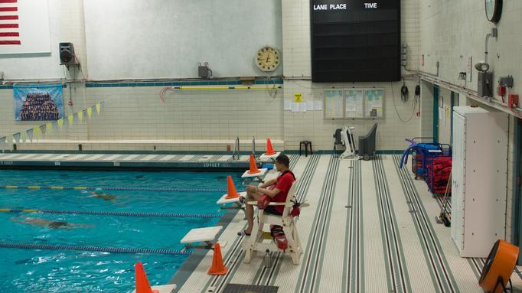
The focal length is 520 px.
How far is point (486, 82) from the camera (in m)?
5.666
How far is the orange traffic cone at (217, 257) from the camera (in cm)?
590.6
